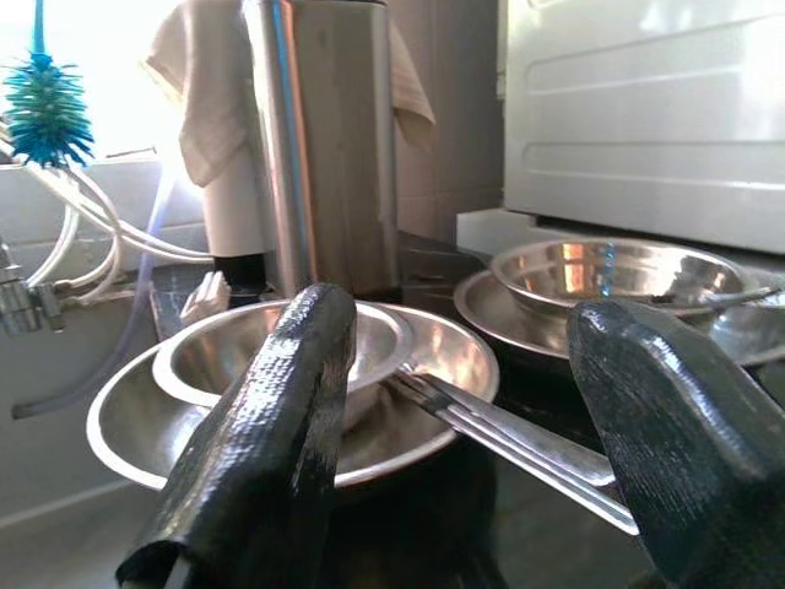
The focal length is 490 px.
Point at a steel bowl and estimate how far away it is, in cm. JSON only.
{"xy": [548, 276], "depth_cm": 33.6}
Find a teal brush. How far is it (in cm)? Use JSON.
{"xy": [47, 122], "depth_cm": 36.8}
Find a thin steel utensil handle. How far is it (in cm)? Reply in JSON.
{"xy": [475, 423], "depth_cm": 21.3}
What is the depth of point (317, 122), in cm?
37.5
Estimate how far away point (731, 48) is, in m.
0.374
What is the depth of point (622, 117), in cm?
46.1
